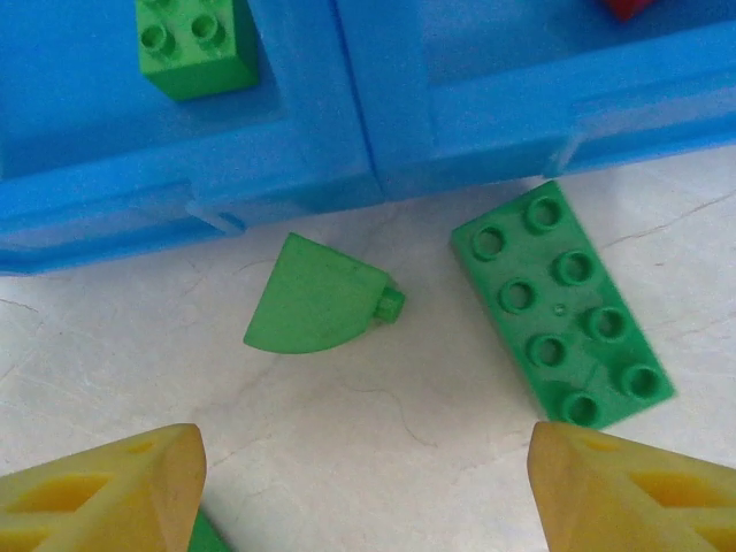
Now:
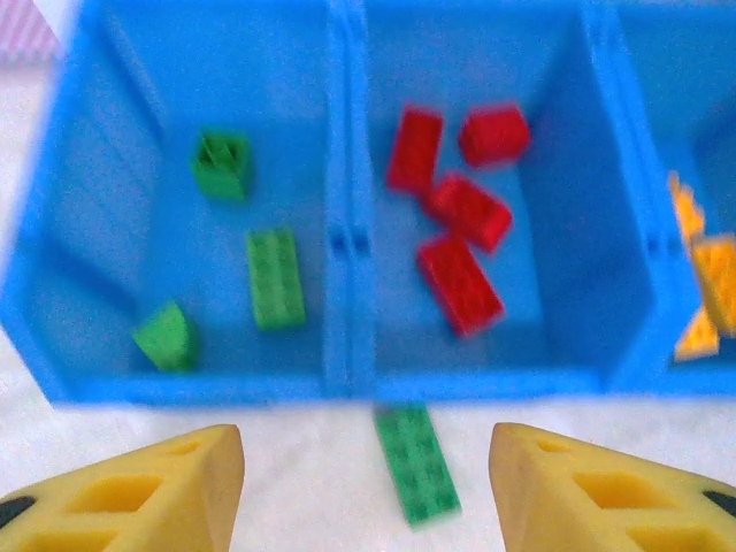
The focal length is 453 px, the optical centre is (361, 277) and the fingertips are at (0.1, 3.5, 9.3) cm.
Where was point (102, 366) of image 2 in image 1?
out of view
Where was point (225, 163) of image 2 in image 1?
out of view
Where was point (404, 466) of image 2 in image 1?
[524, 319]
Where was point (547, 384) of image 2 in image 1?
out of view
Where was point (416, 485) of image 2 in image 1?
[558, 353]
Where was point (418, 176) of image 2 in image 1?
out of view
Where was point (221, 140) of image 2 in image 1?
out of view
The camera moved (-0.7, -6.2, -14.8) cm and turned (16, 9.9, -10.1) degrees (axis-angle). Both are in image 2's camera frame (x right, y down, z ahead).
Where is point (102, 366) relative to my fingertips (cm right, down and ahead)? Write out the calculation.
Match in image 1: out of view, so can't triangulate
Depth ≈ 24.6 cm
Right of the camera ≈ -14.2 cm
Down from the camera ≈ 4.9 cm
From the fingertips = (right, down, depth) - fingertips = (-14.2, 4.9, 24.6) - (0.1, 3.5, 9.3) = (-14.3, 1.4, 15.3) cm
Between the fingers? no
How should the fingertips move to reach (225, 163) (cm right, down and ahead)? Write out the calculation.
Match in image 1: out of view, so can't triangulate
Depth ≈ 30.1 cm
Right of the camera = (x - centre x) × depth / focal length = (225 - 361) × 30.1 / 453 = -9.0 cm
Down from the camera = (y - centre y) × depth / focal length = (163 - 277) × 30.1 / 453 = -7.6 cm
From the fingertips = (right, down, depth) - fingertips = (-9.0, -7.6, 30.1) - (0.1, 3.5, 9.3) = (-9.1, -11.1, 20.8) cm
Between the fingers? no
